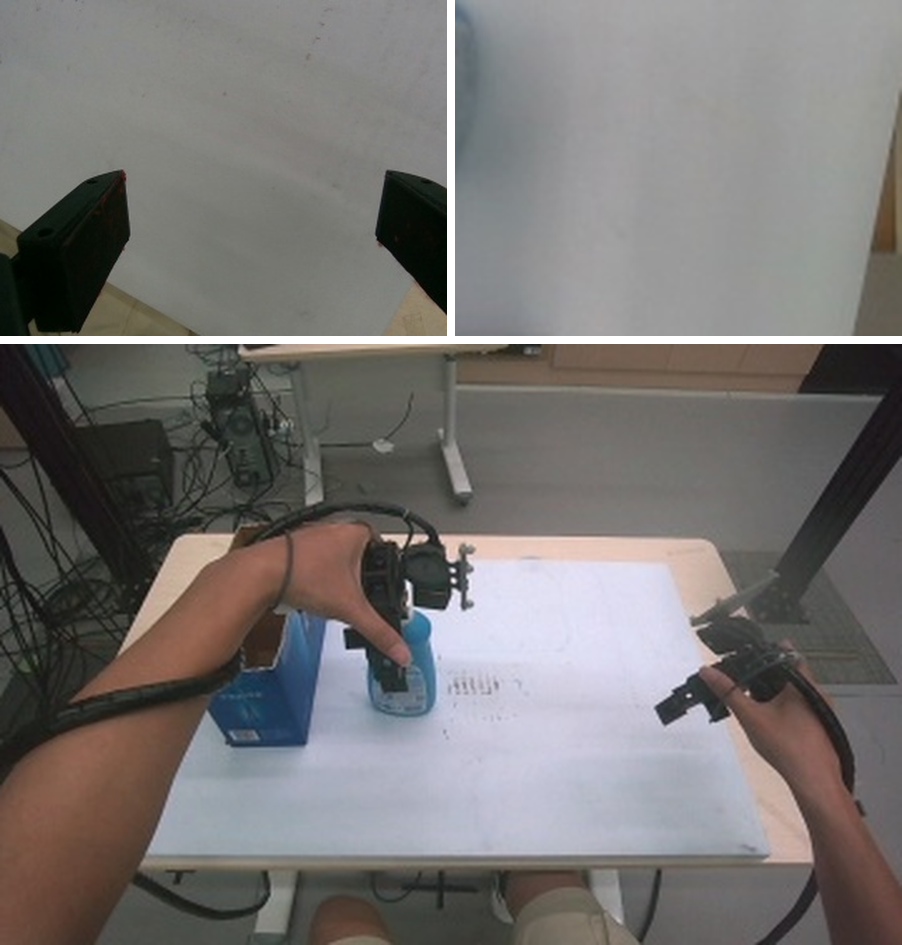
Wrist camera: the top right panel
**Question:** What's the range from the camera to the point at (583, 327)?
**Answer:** Its depth is about 33.2 centimeters.

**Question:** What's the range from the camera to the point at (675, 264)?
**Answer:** Its depth is about 33.2 centimeters.

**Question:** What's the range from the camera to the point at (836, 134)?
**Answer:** Its depth is about 32.9 centimeters.

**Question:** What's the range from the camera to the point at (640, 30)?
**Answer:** Its depth is about 30.6 centimeters.

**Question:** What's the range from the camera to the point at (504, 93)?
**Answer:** Its depth is about 30.2 centimeters.

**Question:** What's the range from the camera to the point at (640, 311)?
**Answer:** Its depth is about 33.5 centimeters.

